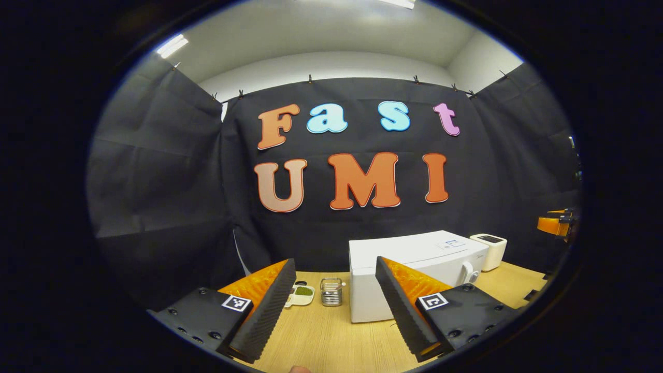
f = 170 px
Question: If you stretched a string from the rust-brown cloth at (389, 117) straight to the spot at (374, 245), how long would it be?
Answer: can't see any rust-brown cloth

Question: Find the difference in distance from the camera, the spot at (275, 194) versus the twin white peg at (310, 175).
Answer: no twin white peg in view

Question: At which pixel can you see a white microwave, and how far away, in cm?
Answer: (409, 259), 36.4 cm

